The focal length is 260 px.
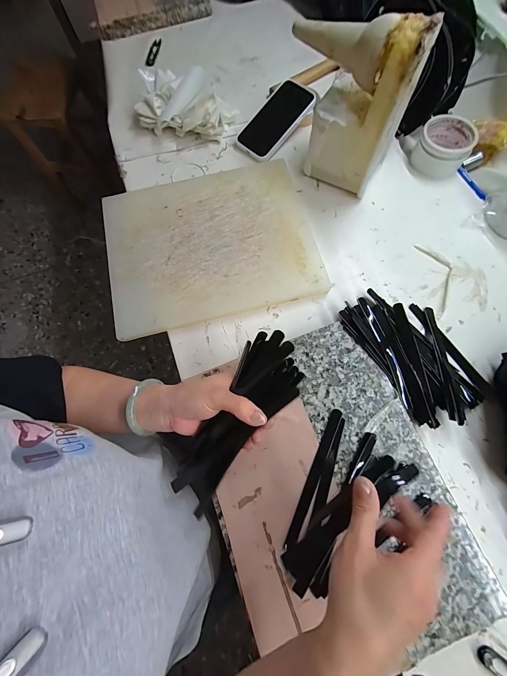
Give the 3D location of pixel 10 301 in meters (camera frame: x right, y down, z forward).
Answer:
(-1.154, -0.174, 1.243)

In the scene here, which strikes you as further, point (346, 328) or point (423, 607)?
point (346, 328)

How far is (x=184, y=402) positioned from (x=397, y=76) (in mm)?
475

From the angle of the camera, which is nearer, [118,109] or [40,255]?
[118,109]

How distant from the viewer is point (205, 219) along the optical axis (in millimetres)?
459

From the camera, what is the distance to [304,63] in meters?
0.629

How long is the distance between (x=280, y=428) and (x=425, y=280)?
0.341 m

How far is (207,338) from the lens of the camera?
1.371 feet

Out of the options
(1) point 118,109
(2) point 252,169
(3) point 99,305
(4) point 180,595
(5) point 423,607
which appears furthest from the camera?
(3) point 99,305

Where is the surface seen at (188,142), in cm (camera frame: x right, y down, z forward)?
(-13.7, -41.0, 54.6)

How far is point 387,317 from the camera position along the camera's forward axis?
1.308 ft

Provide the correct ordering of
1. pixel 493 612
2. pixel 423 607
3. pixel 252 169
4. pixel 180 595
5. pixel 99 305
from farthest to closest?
pixel 99 305 → pixel 252 169 → pixel 493 612 → pixel 180 595 → pixel 423 607

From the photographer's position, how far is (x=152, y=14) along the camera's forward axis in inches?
24.96

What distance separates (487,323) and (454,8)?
0.577 metres

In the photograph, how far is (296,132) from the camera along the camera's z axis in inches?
21.15

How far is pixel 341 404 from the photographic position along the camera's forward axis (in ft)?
1.176

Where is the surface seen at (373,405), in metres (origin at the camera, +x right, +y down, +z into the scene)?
(0.164, 0.092, 0.357)

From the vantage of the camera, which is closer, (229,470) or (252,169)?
(229,470)

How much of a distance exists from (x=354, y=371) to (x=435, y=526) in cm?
18.7

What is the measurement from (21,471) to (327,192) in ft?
1.882

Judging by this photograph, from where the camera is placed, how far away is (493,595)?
0.960 ft

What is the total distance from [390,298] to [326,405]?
214mm

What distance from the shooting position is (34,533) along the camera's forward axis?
7.12 inches
